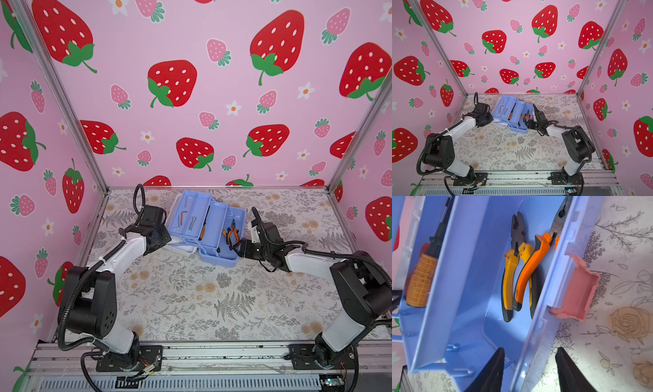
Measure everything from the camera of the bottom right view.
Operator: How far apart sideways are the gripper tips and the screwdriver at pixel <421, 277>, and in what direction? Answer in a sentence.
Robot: The side-to-side move that centers the gripper on the screwdriver at pixel <421, 277> is 14.1 centimeters left.
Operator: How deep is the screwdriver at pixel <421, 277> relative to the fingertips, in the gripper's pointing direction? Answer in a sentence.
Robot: The along-axis distance from the fingertips to the screwdriver at pixel <421, 277> works out to 7.6 centimeters.
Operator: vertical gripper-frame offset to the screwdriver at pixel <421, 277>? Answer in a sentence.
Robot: For the arm to point straight at the screwdriver at pixel <421, 277>, its up/down shift in the gripper's own frame is 3.8 centimeters up.
